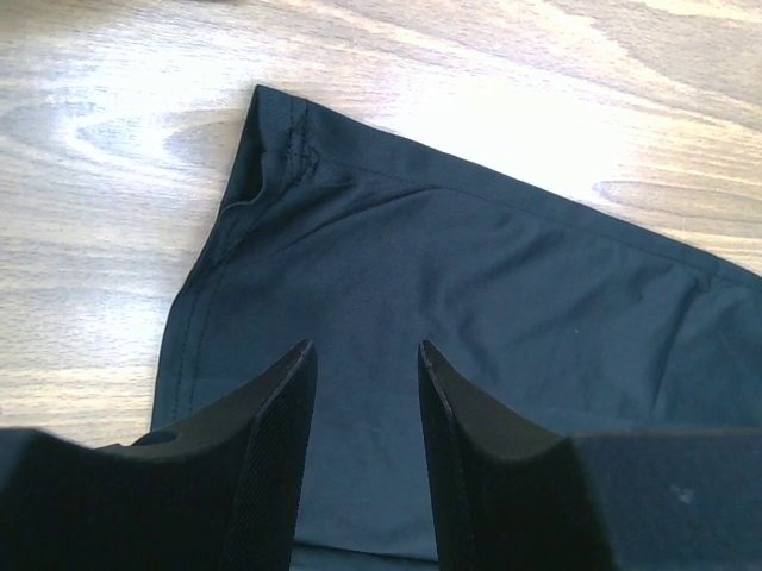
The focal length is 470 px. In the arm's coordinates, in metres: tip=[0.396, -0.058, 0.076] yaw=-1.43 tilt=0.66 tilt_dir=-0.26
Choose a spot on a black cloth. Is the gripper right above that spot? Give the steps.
Black cloth: at (366, 243)
Going straight down, the gripper lands at: (331, 300)
Error right in the image: about 0.016 m
Error up in the image: about 0.024 m
Image right, in the arm's axes = (cos(yaw), sin(yaw)) = (cos(-1.43), sin(-1.43)) = (0.140, -0.990)
Image up, in the arm's axes = (-sin(yaw), cos(yaw)) = (0.990, 0.140)
Move = error right * image right + error up * image up = 0.016 * (0.140, -0.990) + 0.024 * (0.990, 0.140) = (0.026, -0.012) m
Target = tip + move = (0.396, -0.058) + (0.026, -0.012) = (0.422, -0.070) m
Length of the move = sqrt(0.026^2 + (-0.012)^2) = 0.029 m
Lined up (within 0.02 m)? 0.029 >= 0.02, so no
